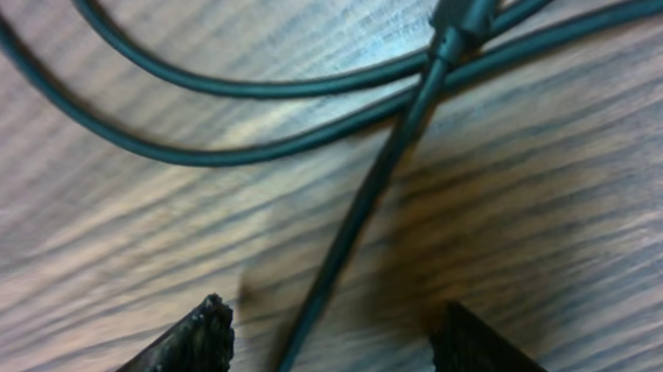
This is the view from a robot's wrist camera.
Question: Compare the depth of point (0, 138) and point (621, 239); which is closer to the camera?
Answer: point (621, 239)

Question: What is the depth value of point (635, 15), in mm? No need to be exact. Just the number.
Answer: 81

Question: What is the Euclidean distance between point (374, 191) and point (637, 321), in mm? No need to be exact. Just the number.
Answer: 70

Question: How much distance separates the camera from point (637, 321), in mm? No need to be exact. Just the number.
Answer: 88

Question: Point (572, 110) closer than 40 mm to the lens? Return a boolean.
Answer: false

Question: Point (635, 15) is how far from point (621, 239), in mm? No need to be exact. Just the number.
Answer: 51

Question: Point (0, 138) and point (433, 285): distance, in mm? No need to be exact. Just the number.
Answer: 142

